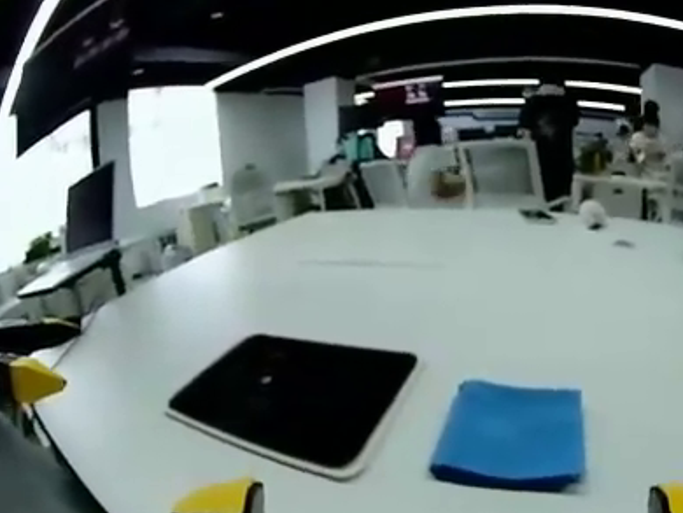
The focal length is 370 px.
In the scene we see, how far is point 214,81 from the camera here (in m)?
5.46

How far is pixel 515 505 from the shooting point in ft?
0.54

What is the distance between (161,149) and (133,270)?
182.6 cm

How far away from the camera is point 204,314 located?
582mm

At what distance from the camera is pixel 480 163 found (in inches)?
73.34

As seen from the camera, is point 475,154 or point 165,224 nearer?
point 475,154

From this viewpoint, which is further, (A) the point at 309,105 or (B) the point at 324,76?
(A) the point at 309,105

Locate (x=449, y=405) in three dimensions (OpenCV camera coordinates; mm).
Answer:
(84, 120, 272)

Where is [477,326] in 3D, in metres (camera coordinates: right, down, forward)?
(0.153, 0.078, 0.394)

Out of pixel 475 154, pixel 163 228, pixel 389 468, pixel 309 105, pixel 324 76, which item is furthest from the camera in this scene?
pixel 309 105

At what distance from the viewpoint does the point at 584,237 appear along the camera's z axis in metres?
0.73

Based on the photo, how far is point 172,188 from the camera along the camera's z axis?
16.951ft

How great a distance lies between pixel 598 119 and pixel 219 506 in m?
6.40

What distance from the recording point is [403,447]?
0.778 ft

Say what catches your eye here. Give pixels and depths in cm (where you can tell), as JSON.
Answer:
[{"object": "mirror", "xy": [296, 400]}, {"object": "blue cloth", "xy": [512, 433], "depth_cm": 20.8}]

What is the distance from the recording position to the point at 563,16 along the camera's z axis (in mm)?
3658

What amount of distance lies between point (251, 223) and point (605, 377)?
3731 millimetres

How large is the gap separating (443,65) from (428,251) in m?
5.96
